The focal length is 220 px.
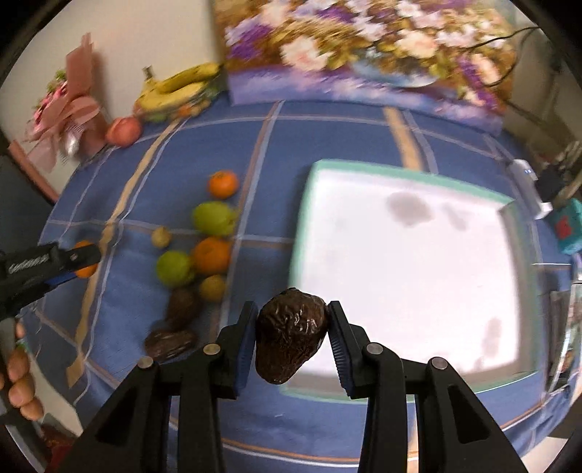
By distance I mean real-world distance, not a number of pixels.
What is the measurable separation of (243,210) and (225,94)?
369 mm

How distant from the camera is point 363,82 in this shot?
0.986 feet

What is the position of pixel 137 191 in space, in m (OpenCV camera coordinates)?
(-0.250, -0.095, 0.294)

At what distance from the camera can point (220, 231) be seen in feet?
0.721

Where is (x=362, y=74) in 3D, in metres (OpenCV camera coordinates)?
(0.128, -0.310, 0.288)

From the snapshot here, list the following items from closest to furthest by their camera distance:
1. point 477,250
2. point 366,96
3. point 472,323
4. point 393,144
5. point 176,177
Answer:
point 472,323 → point 477,250 → point 393,144 → point 176,177 → point 366,96

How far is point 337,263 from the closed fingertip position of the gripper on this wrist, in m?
0.098

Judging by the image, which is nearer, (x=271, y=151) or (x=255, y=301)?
(x=255, y=301)

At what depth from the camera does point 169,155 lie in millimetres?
321

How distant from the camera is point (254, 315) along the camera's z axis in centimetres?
11.0

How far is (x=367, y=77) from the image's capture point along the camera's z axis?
29.1 centimetres

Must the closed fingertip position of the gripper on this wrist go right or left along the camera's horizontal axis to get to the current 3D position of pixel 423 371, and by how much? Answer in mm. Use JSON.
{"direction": "right", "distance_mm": 50}

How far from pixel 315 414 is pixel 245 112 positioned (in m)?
0.455

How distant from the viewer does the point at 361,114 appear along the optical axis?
31.5 cm

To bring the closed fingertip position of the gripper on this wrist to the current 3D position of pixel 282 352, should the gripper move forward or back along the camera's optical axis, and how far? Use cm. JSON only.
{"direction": "back", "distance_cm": 2.8}

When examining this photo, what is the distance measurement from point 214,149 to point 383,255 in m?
0.282

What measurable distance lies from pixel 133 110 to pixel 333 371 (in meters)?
0.661

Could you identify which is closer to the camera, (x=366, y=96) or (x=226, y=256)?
(x=226, y=256)

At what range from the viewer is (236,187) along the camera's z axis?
0.258 meters

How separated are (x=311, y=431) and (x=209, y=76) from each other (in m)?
0.567

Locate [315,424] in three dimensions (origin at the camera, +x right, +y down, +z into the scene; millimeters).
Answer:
(23, 154, 152)

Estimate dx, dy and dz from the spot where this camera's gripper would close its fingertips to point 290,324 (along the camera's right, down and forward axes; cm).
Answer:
(-0.1, -0.2, -2.9)

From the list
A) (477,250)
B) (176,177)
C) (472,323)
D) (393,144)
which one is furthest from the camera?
(176,177)

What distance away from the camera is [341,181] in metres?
0.250

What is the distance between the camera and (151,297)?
21.8cm

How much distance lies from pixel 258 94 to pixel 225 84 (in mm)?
132

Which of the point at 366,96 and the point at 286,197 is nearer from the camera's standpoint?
the point at 286,197
